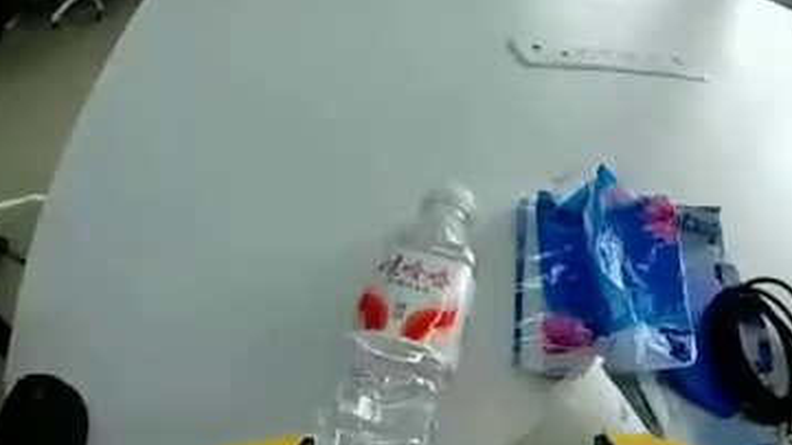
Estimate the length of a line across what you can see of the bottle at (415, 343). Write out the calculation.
Real size ≈ 4.4 cm
Edges: (357, 324), (457, 357)
Size in the image = √((457 − 357)² + (357 − 324)²) = 105 px
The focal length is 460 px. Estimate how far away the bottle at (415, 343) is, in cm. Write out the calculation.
Distance from the camera = focal length × real size / size in the image = 460 × 4.4 / 105 = 19.3 cm
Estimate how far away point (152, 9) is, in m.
0.434
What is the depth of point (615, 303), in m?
0.228
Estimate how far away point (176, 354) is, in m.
0.211
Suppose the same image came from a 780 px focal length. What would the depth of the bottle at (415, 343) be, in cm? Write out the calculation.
Distance from the camera = focal length × real size / size in the image = 780 × 4.4 / 105 = 32.7 cm
